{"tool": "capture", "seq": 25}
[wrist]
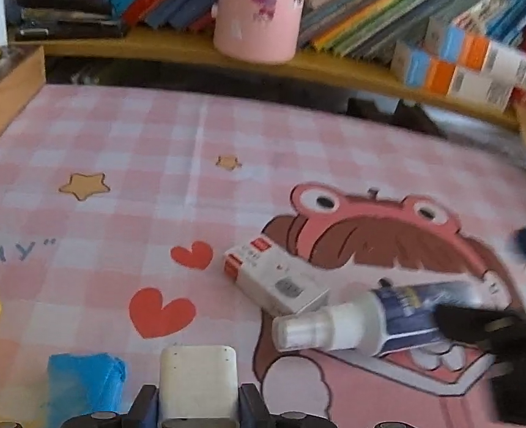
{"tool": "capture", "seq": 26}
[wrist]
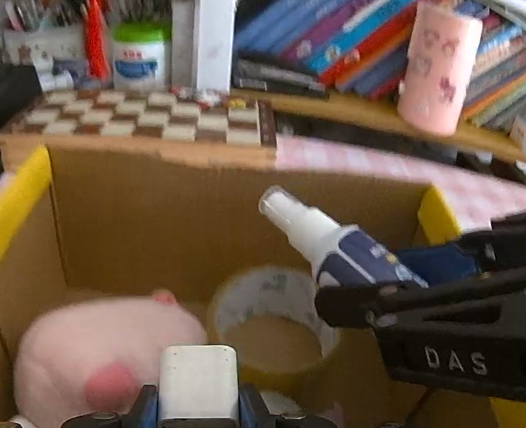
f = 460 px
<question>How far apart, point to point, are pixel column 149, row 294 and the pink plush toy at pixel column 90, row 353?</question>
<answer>About 127 millimetres apart.</answer>
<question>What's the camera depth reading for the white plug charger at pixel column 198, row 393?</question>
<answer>Maybe 121 millimetres.</answer>
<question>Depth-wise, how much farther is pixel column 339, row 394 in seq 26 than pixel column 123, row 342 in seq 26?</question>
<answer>Something like 53 millimetres.</answer>
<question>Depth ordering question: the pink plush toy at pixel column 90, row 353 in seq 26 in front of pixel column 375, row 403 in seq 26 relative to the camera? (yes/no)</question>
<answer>Yes</answer>
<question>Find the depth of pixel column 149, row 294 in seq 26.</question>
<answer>Its depth is about 304 millimetres.</answer>
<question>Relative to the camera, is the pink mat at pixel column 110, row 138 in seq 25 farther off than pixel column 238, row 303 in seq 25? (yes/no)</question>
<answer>Yes</answer>
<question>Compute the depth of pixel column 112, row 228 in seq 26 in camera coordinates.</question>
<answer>275 millimetres from the camera.</answer>
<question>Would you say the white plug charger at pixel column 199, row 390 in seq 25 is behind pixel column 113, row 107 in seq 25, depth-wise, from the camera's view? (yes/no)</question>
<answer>No</answer>
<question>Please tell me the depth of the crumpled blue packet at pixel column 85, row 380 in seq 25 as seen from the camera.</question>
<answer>I'd say 160 millimetres.</answer>
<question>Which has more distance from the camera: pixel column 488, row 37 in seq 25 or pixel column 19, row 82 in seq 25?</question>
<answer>Pixel column 488, row 37 in seq 25, by depth.</answer>
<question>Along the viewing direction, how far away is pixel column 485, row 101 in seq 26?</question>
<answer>That's 616 millimetres.</answer>
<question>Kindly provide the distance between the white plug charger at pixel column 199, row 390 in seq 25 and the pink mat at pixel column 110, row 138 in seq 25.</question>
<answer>That's roughly 280 millimetres.</answer>
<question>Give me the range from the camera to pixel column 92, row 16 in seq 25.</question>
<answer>447 millimetres.</answer>
